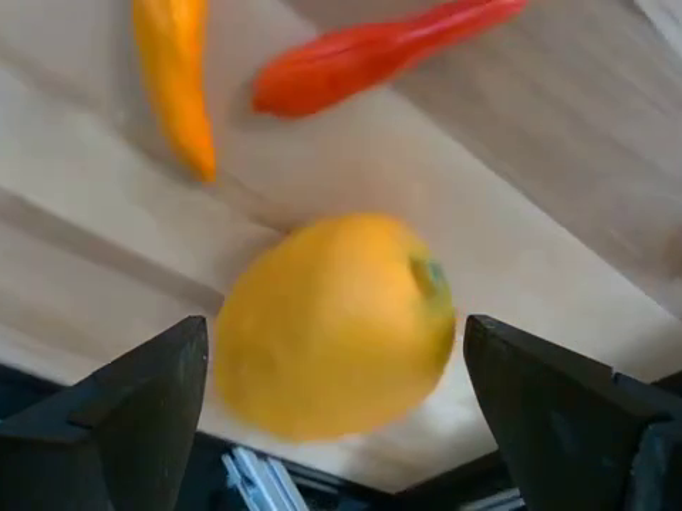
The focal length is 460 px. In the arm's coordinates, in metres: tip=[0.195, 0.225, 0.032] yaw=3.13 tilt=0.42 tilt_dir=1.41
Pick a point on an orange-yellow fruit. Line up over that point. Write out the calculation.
Orange-yellow fruit: pixel (336, 320)
Spot straight below the gripper: (346, 330)
Gap right in the image ≈ -0.002 m
Gap up in the image ≈ 0.002 m
Image right, in the arm's axes = (cos(yaw), sin(yaw)) = (cos(3.13), sin(3.13)) = (-1.000, 0.012)
Image up, in the arm's axes = (-sin(yaw), cos(yaw)) = (-0.012, -1.000)
Move = gap right * image right + gap up * image up = -0.002 * (-1.000, 0.012) + 0.002 * (-0.012, -1.000) = (0.002, -0.002) m
New position = tip + move = (0.195, 0.225) + (0.002, -0.002) = (0.197, 0.223) m
Length of the move = sqrt(0.002^2 + (-0.002)^2) = 0.003 m
Lined up before the move (within 0.02 m)? 0.003 < 0.02, so yes
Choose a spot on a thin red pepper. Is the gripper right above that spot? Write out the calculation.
Thin red pepper: pixel (354, 57)
Spot straight below the gripper: (346, 330)
Gap right in the image ≈ -0.002 m
Gap up in the image ≈ 0.054 m
Image right, in the arm's axes = (cos(yaw), sin(yaw)) = (cos(3.13), sin(3.13)) = (-1.000, 0.012)
Image up, in the arm's axes = (-sin(yaw), cos(yaw)) = (-0.012, -1.000)
Move = gap right * image right + gap up * image up = -0.002 * (-1.000, 0.012) + 0.054 * (-0.012, -1.000) = (0.001, -0.054) m
New position = tip + move = (0.195, 0.225) + (0.001, -0.054) = (0.196, 0.171) m
Length of the move = sqrt(0.001^2 + (-0.054)^2) = 0.054 m
Lined up (within 0.02 m)? 0.054 >= 0.02, so no
